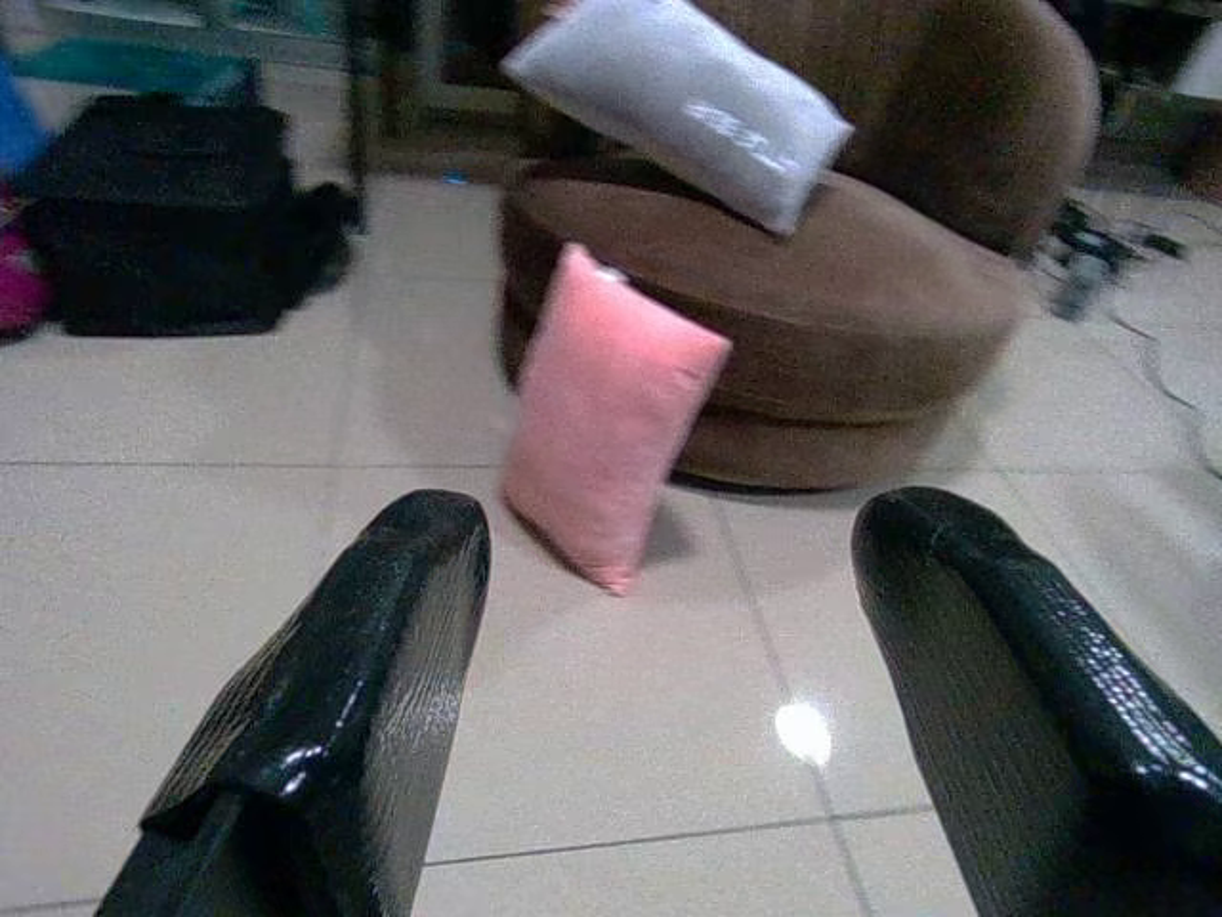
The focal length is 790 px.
Need to know how long the pillow seen at (x=621, y=371) is before moving on.

333 millimeters.

How far from the camera would you say the seat seen at (x=863, y=319) is?

953 millimeters.

How far from the seat seen at (x=863, y=319) is the pillow seen at (x=621, y=371)?

314 millimeters.

